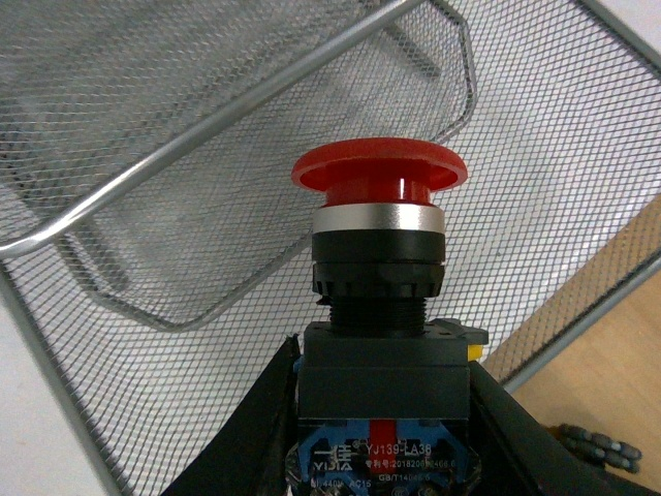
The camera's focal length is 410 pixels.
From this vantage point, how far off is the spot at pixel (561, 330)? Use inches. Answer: 5.3 inches
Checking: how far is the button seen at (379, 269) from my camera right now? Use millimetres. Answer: 78 millimetres
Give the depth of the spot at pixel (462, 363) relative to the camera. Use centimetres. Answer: 7.8 centimetres
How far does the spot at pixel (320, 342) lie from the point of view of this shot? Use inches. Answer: 3.1 inches
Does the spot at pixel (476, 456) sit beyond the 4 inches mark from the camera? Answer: no
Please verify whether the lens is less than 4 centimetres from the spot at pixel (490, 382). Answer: no
